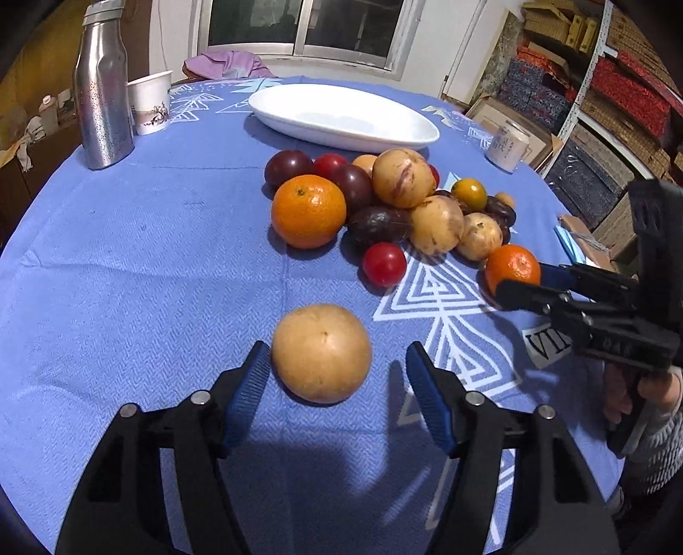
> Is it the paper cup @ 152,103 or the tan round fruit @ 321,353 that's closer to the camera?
The tan round fruit, by the look of it.
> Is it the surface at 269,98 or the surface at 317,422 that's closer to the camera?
The surface at 317,422, by the look of it.
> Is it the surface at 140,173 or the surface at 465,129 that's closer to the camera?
The surface at 140,173, by the look of it.
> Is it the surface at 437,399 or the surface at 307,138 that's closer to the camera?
The surface at 437,399, by the look of it.
